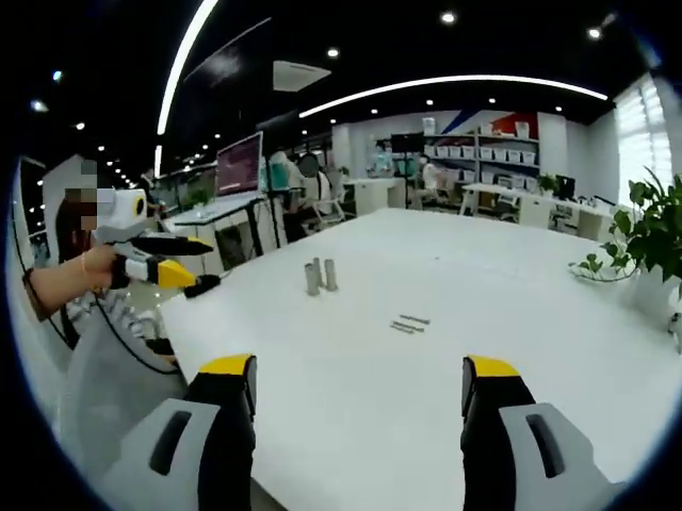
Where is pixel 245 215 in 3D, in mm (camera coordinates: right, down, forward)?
(-1017, -426, 1964)

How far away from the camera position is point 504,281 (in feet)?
1.44

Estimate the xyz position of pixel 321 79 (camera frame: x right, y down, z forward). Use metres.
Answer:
(-0.495, -2.892, 2.739)

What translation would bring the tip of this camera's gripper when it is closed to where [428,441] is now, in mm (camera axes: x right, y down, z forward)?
(73, 120, 37)

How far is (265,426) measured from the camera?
0.606ft

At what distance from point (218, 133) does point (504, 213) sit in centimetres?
641.9

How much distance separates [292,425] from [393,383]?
129mm

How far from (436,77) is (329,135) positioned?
3.51 meters

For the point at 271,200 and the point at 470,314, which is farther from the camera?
the point at 271,200

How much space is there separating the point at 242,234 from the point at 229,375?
235.0cm

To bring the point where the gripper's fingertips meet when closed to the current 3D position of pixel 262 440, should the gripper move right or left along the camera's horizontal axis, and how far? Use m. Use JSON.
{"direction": "left", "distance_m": 0.098}

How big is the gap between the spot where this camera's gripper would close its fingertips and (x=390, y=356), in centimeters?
18.2

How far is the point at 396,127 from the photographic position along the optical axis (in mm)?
4927

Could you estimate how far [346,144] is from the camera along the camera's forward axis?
17.931 feet

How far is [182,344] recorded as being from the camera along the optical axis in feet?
0.97

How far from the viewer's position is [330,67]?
2460 mm

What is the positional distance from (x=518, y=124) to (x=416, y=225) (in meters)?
4.75

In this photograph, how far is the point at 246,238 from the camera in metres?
2.15

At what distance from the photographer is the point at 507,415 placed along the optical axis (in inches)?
2.68

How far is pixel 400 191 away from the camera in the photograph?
12.999ft

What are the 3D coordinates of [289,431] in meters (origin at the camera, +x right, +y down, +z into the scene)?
(-0.067, 0.182, 0.182)

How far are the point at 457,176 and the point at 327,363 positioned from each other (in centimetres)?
529.3

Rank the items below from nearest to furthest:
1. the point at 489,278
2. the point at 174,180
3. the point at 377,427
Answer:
the point at 377,427 < the point at 489,278 < the point at 174,180

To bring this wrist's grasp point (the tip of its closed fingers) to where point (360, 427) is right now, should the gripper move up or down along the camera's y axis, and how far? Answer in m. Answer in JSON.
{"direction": "down", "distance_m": 0.113}

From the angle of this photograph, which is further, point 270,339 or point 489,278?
point 489,278

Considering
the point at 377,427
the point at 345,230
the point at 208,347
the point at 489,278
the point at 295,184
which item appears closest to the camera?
the point at 377,427

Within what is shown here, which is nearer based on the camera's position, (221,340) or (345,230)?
(221,340)
